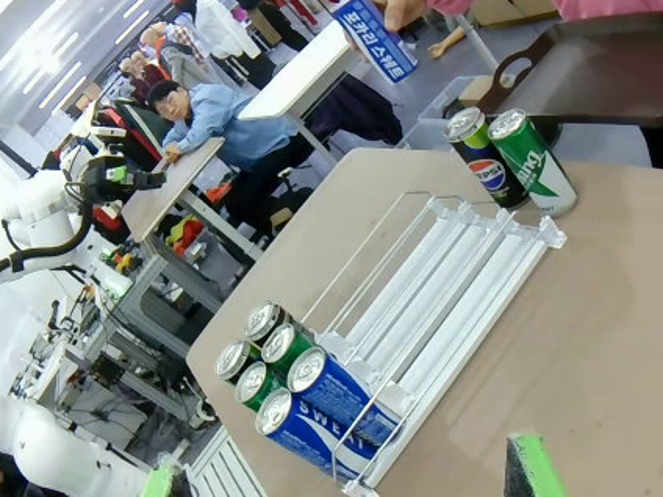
closest to lens, point <407, 153> or point <175, 396>: Point <407, 153>.
depth to point <240, 186>: 125.0in.
farther from lens, point <152, 377> or point <602, 247>: Point <152, 377>.
depth of point <630, 289>: 19.8in.
d(point <602, 247>, point <240, 186>): 108.5in.
point <69, 253> depth: 42.0in.
range point <152, 377> to point <407, 153>: 105.9in.
